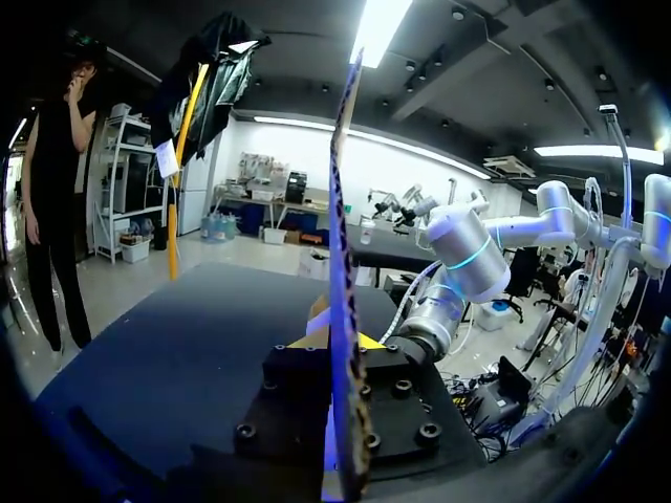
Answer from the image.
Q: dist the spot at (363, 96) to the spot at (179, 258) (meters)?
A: 4.50
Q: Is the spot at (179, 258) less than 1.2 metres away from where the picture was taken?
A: nope
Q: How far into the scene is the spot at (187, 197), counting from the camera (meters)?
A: 3.21
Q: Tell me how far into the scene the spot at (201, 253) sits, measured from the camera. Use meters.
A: 2.81
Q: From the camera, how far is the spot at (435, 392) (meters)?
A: 0.31
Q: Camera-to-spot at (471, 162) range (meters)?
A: 4.47
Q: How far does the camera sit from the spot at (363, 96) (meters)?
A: 3.90
